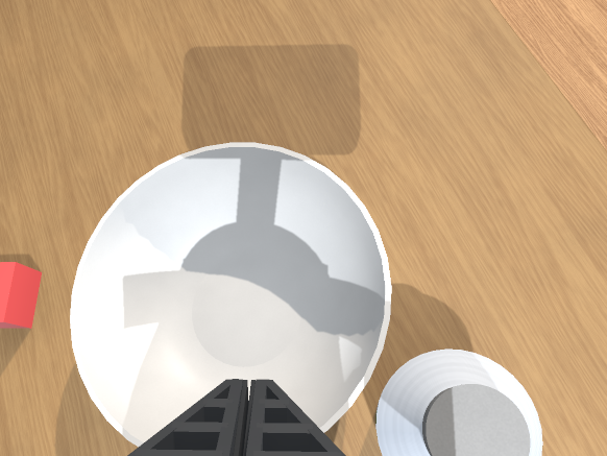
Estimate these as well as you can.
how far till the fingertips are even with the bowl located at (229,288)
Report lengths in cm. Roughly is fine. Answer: 18 centimetres
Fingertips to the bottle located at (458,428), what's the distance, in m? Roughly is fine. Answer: 0.07 metres
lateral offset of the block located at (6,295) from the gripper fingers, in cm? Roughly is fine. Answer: left 17 centimetres
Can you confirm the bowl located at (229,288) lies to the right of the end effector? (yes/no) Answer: no
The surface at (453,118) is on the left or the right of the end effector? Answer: right
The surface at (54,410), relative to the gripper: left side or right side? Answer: left
